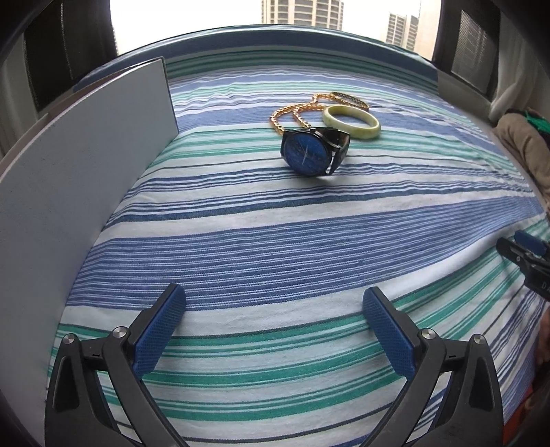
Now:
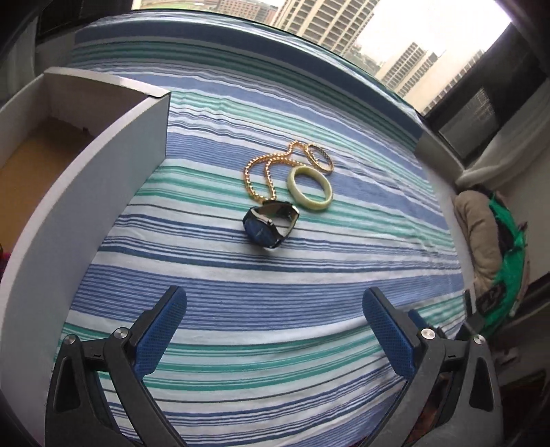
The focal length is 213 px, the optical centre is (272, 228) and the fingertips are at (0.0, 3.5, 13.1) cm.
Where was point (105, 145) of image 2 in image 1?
[89, 97]
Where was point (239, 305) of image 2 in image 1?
[303, 255]
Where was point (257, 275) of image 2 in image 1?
[320, 209]
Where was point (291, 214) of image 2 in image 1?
[340, 136]
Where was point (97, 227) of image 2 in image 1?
[99, 206]
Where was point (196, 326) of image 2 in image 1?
[234, 302]
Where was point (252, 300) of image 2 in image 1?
[322, 243]
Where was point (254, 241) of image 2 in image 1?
[303, 174]
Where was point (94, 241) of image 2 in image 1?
[96, 221]
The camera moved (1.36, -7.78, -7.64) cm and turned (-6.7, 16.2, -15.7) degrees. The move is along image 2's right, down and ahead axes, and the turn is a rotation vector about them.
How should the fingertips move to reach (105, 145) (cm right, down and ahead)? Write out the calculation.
Match in image 1: (89, 97)
Lens distortion: too large to triangulate
Estimated depth ≈ 11.6 cm
Right of the camera ≈ -12.8 cm
Down from the camera ≈ -6.4 cm
From the fingertips = (right, down, depth) - fingertips = (-12.8, -6.4, 11.6) - (0.0, 3.5, 13.1) = (-12.8, -9.9, -1.5) cm
Between the fingers? no
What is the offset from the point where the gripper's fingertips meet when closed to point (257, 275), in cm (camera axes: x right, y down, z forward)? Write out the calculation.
Match in image 1: (320, 209)
Lens distortion: small
Without the rotation = (320, 209) rotated by (6.7, -16.2, 15.7) degrees = (267, 190)
Disparity in y = 190 - 275 = -85 px
Pixels from centre = 190 - 228 = -38 px
Depth = (focal length × move down - pixels from centre × move ahead) / disparity = (213 × (-7.78) - (-38) × (-7.64)) / (-85) = (-1657.14 - 290.32) / (-85) = -1947.46 / (-85) = 22.9 cm
Right of the camera = (x - centre x) × depth / focal length = (257 - 272) × 22.9 / 213 = -1.6 cm
Down from the camera = (y - centre y) × depth / focal length = (275 - 228) × 22.9 / 213 = 5.1 cm
From the fingertips = (right, down, depth) - fingertips = (-1.6, 5.1, 22.9) - (0.0, 3.5, 13.1) = (-1.6, 1.6, 9.8) cm
Between the fingers? no
